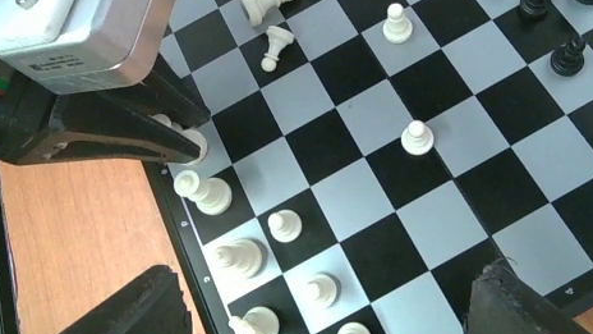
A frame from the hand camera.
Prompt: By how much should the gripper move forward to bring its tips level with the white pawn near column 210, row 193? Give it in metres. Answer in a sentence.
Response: The gripper's remaining advance to be level with the white pawn near column 210, row 193 is 0.135 m.

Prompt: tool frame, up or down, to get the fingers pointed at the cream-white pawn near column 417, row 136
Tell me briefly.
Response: Go down.

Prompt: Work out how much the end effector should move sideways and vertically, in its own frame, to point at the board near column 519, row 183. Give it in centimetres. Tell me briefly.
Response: Shift 9.2 cm to the right and 6.0 cm down.

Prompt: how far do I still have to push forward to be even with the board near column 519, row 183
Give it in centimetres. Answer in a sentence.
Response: Moving straight along its axis, the tool tip reaches the level of the board near column 519, row 183 after 13.1 cm.

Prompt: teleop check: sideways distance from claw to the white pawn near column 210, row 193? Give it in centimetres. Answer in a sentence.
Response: Lining my fingers up with the white pawn near column 210, row 193 takes a sideways move of 5.8 cm to the left.

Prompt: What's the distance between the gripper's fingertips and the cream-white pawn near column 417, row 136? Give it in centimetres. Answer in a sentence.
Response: Right now, the cream-white pawn near column 417, row 136 is 15.8 cm from the gripper tips.

